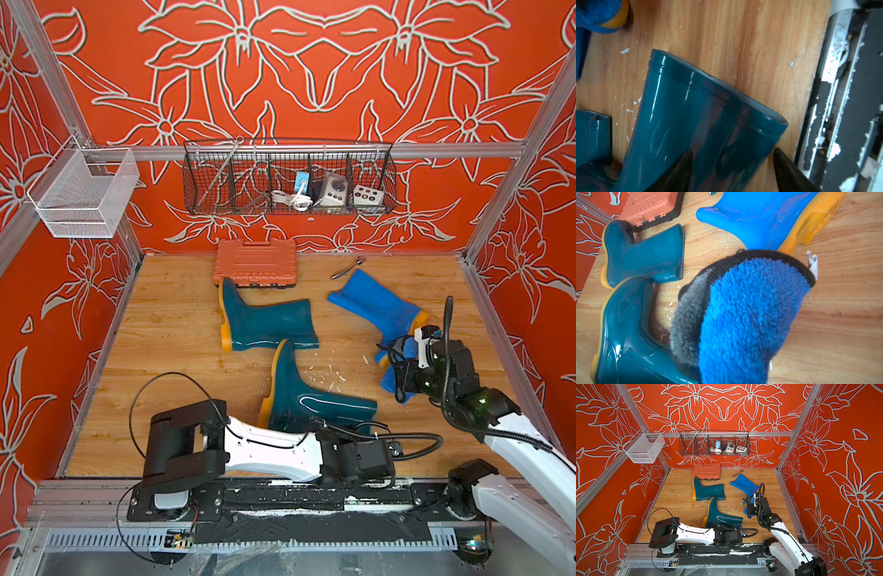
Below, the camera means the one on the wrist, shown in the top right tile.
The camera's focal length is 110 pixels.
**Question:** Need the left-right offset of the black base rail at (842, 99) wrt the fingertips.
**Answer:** Right by 8.7 cm

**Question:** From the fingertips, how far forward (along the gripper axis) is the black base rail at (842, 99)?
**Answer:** Approx. 1.1 cm

